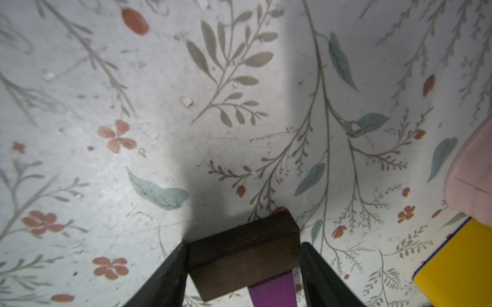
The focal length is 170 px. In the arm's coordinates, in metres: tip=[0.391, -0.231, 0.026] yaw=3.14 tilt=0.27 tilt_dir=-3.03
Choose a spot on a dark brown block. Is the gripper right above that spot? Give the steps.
Dark brown block: at (241, 253)
Spot straight below the gripper: (245, 251)
Error right in the picture ≈ -0.004 m
Error up in the picture ≈ 0.007 m
Picture right, in the arm's axes = (cos(yaw), sin(yaw)) = (cos(3.14), sin(3.14)) = (-1.000, 0.002)
Picture up, in the arm's axes = (-sin(yaw), cos(yaw)) = (-0.002, -1.000)
Move = error right × picture right + error up × picture up = -0.004 × (-1.000, 0.002) + 0.007 × (-0.002, -1.000) = (0.004, -0.007) m
New position = tip + move = (0.391, -0.231) + (0.004, -0.007) = (0.395, -0.238) m
Length of the move = √(0.004² + (-0.007)²) = 0.008 m
Lined up (within 0.02 m)? 0.008 < 0.02, so yes
